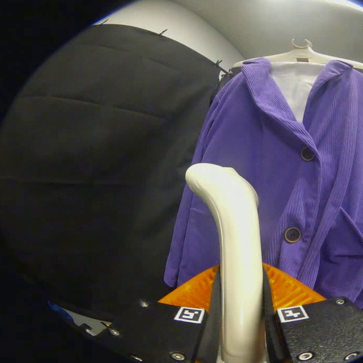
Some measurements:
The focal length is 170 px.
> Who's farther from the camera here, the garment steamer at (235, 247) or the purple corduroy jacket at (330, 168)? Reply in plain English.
The purple corduroy jacket is more distant.
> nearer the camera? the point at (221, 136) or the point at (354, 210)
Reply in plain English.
That would be the point at (354, 210).
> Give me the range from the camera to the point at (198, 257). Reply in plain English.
Close to 27.6 cm.
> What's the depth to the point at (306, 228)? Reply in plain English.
Around 15.4 cm.
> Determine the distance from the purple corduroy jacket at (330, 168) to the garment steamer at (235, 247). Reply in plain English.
They're about 16.7 cm apart.
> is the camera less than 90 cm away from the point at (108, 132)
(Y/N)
Y
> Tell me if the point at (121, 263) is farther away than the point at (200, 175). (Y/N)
Y
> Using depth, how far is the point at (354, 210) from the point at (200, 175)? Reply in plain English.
Best guess: 19.4 cm.
